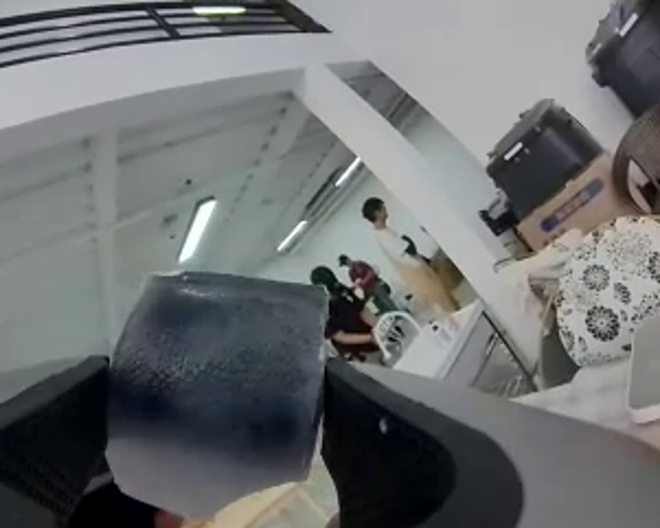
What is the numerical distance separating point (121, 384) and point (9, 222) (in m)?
2.17

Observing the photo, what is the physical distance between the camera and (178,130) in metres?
1.94

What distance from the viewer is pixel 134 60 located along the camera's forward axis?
4.012 ft

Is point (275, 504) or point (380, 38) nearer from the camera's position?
point (275, 504)

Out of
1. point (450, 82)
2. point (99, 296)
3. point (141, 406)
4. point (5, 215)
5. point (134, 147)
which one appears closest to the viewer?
point (141, 406)

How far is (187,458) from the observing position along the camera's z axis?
3.76 inches

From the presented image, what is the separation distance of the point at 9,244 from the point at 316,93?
2.32 metres

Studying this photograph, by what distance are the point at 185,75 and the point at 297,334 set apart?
1.72 metres

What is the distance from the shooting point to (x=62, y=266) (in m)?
2.04

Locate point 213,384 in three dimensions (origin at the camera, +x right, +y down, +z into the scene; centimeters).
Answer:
(-3.3, 3.8, 9.7)

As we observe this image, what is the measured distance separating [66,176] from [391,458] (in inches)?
81.98

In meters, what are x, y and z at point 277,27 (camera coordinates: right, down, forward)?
(-0.357, -2.210, 2.634)

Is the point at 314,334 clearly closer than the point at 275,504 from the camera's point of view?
Yes

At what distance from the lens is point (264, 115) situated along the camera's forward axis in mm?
2620

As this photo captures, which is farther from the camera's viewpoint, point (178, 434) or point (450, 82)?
point (450, 82)

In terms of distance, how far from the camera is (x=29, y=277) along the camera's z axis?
1.81 m

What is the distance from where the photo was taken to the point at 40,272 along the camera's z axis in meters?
1.88

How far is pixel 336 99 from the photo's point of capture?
206.4 cm

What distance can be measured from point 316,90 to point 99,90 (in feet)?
4.75

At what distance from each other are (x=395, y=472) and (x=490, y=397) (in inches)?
1.22

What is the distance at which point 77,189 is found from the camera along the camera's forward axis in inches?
62.47

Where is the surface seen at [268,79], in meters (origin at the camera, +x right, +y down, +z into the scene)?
(-0.322, -1.131, 1.832)

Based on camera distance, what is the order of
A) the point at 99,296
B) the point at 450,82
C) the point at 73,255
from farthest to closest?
the point at 99,296 → the point at 450,82 → the point at 73,255
